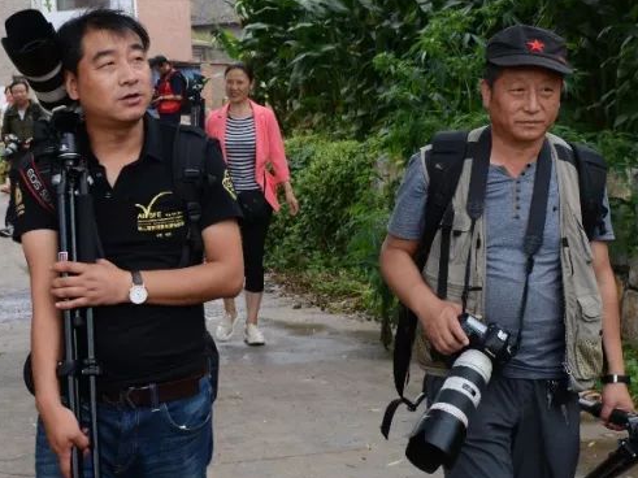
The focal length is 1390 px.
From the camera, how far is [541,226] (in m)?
3.73

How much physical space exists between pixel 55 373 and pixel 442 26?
20.1ft

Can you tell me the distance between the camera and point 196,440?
3447 millimetres

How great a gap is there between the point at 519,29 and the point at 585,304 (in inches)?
30.9

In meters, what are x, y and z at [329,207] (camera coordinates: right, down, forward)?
(0.09, -0.29, 12.57)

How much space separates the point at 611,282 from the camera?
12.7ft

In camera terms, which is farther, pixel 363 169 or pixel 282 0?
pixel 282 0

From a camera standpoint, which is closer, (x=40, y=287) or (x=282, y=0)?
(x=40, y=287)

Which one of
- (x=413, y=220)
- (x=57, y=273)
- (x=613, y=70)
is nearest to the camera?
(x=57, y=273)

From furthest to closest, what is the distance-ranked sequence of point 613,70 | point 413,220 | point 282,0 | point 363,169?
point 282,0 → point 363,169 → point 613,70 → point 413,220

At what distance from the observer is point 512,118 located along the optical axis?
12.3 ft

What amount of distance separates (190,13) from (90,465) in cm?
5697

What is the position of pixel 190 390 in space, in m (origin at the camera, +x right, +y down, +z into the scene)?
(-0.31, 0.37, 3.41)

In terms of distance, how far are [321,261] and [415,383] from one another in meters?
4.62

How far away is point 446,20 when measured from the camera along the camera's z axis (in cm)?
908

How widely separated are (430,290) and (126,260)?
0.88 metres

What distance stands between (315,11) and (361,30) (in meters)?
0.65

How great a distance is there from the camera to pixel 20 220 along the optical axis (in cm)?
339

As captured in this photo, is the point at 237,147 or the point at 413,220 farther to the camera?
the point at 237,147

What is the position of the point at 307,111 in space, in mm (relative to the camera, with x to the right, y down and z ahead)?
(-130, -1429, 15422)

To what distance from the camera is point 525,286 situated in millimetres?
3724

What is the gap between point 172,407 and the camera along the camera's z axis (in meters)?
3.39

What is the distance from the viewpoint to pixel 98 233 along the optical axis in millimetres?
3329
